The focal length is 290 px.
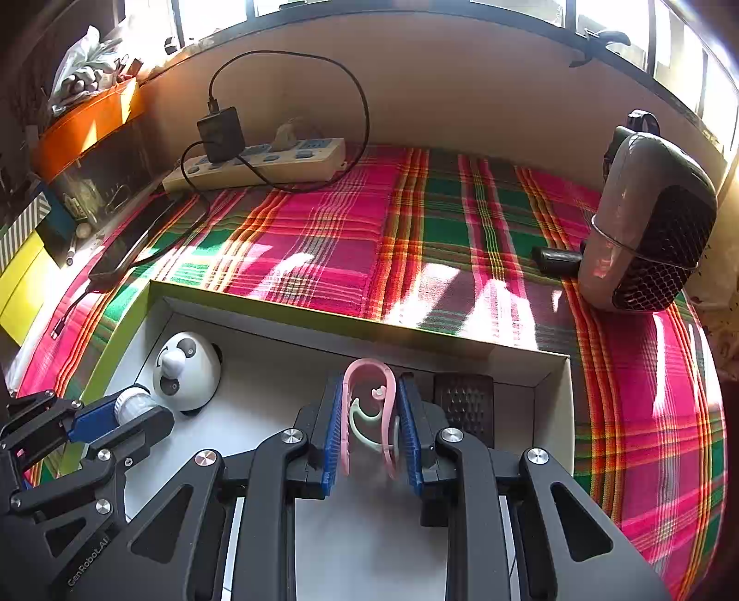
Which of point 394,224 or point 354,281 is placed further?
point 394,224

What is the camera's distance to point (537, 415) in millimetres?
115

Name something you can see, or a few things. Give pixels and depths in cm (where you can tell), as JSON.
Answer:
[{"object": "dark remote", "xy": [464, 402], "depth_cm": 10.5}, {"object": "plaid cloth", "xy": [416, 259], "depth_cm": 19.1}, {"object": "pink clip", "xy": [346, 422]}]

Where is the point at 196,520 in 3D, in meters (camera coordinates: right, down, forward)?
(-0.039, 0.048, 0.042)

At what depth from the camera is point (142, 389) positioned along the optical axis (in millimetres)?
115

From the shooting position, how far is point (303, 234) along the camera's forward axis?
0.218 meters

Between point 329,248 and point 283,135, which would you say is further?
point 283,135

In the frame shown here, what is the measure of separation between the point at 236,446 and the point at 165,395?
0.048 metres

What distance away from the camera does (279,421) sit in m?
0.127

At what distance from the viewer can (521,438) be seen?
0.114 metres

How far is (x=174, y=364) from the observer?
4.80 inches

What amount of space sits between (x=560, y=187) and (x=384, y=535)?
1.286 feet

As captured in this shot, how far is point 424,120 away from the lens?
0.302 metres

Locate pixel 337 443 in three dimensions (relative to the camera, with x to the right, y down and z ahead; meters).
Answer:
(-0.010, 0.045, 0.087)

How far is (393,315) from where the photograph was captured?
16.5 centimetres

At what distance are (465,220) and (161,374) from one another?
0.245 meters

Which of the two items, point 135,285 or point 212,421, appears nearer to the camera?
point 212,421

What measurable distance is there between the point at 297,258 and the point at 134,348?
0.133 meters
